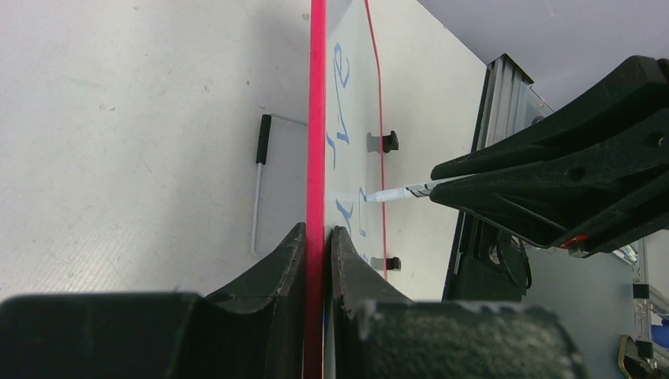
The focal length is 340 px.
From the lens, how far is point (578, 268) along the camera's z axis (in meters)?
0.634

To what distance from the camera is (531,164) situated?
185mm

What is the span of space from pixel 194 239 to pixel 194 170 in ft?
0.212

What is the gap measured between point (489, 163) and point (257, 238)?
0.223m

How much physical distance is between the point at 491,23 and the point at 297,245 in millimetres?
647

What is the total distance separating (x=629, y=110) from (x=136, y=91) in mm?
356

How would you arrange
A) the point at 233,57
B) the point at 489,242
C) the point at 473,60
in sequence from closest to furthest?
the point at 233,57 → the point at 489,242 → the point at 473,60

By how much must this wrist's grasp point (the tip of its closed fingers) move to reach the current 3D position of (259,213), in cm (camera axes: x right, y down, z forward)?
(-6.8, 0.3, 19.4)

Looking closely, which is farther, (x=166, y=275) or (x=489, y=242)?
(x=489, y=242)

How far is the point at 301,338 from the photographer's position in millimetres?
95

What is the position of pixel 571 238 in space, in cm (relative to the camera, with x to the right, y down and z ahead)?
(14.1, 2.7, 19.9)

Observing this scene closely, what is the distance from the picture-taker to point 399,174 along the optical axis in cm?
44.9

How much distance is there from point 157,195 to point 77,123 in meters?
0.084

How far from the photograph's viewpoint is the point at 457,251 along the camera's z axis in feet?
1.572

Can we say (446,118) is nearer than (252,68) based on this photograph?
No

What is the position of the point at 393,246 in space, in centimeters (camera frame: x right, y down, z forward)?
(7.5, 6.5, 42.0)

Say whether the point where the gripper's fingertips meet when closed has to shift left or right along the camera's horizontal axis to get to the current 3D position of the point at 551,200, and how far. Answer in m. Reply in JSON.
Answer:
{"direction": "right", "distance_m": 0.130}

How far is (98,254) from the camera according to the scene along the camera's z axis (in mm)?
269

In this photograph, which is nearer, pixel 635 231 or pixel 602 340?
pixel 635 231

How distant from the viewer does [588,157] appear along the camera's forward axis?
164 millimetres

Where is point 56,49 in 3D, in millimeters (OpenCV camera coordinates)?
(-230, -120, 281)

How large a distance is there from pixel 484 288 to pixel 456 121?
0.253 meters

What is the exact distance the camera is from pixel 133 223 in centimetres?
28.6

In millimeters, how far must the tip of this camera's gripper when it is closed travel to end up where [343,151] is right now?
45

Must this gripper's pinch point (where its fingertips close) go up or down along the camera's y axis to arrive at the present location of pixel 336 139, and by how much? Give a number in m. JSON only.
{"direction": "up", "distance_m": 0.041}

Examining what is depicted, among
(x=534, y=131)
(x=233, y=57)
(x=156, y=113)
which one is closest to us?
(x=534, y=131)

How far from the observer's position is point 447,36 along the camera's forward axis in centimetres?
56.4
